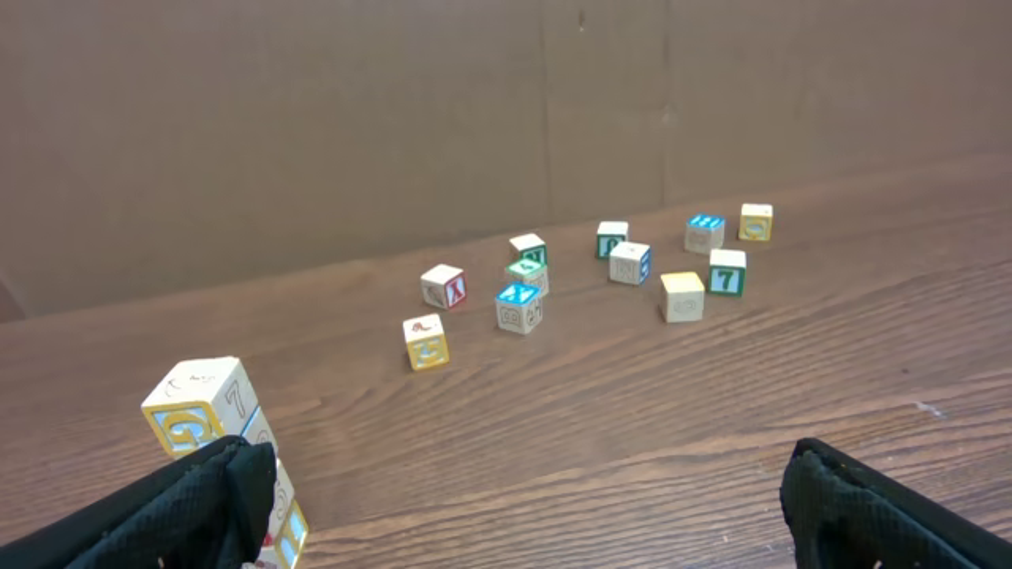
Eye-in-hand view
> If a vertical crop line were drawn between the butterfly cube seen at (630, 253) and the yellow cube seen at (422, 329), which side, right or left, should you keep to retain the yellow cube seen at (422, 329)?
left
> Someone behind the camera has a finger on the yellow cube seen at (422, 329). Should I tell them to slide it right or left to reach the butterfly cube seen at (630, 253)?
right
